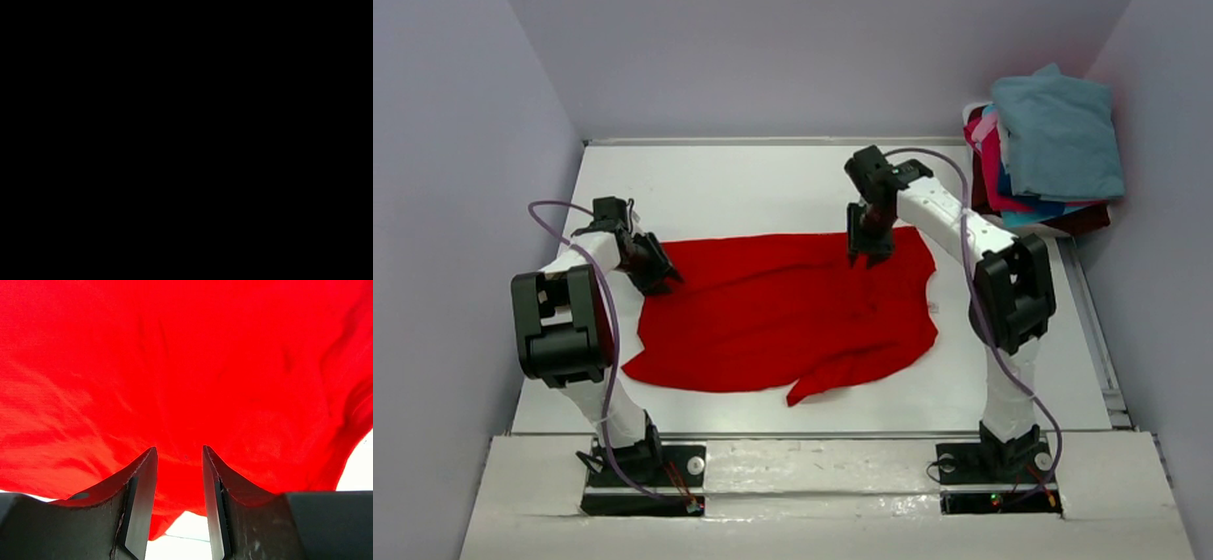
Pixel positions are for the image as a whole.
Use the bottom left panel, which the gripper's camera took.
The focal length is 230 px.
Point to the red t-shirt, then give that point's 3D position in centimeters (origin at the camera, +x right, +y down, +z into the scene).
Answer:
(175, 356), at (-1.0, -5.1, 18.1)

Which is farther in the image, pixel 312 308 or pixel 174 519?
pixel 174 519

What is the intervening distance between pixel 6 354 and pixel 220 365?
17.8 centimetres

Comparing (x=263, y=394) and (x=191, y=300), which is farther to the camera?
(x=263, y=394)

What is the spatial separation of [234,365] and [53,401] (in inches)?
6.71

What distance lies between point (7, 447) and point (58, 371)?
14.3 centimetres

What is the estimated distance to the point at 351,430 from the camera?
0.19 metres

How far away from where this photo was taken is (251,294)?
149 millimetres

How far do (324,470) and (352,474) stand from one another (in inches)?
2.05

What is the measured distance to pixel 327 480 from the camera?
9.15 inches

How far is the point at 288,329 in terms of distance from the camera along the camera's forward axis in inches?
6.35

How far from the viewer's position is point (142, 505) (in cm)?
9.8

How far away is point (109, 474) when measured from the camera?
27.5cm

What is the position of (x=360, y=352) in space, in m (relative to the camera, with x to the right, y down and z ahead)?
(0.121, -0.048, 0.159)

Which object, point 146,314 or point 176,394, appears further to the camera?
point 176,394

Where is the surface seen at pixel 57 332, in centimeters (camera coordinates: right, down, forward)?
(-10.0, -6.8, 17.4)

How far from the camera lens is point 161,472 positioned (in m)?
0.27

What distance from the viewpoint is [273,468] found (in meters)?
0.24
